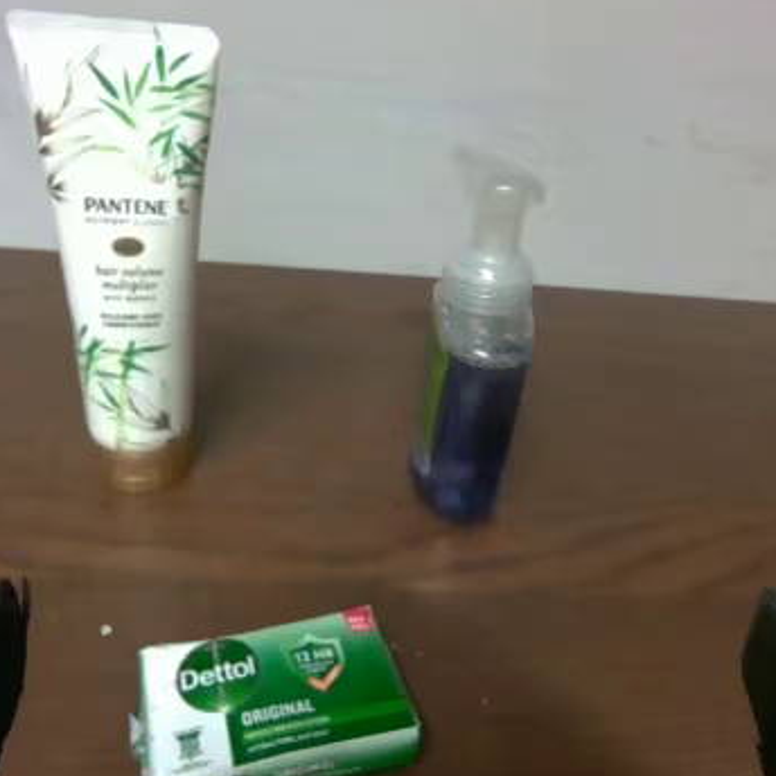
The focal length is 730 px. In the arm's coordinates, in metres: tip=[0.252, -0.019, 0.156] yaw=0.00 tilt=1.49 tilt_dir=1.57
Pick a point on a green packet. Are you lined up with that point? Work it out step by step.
Green packet: at (276, 704)
Where the gripper would land, going straight down: below the image
Gap right in the image ≈ -0.026 m
Gap up in the image ≈ 0.086 m
Image right, in the arm's axes = (cos(yaw), sin(yaw)) = (cos(0.00), sin(0.00)) = (1.000, 0.000)
Image up, in the arm's axes = (-sin(yaw), cos(yaw)) = (0.000, 1.000)
Move = gap right * image right + gap up * image up = -0.026 * (1.000, 0.000) + 0.086 * (0.000, 1.000) = (-0.026, 0.086) m
Goal = tip + move = (0.252, -0.019) + (-0.026, 0.086) = (0.226, 0.067) m
Length of the move = sqrt((-0.026)^2 + 0.086^2) = 0.090 m
Lined up (within 0.02 m)? 0.090 >= 0.02, so no
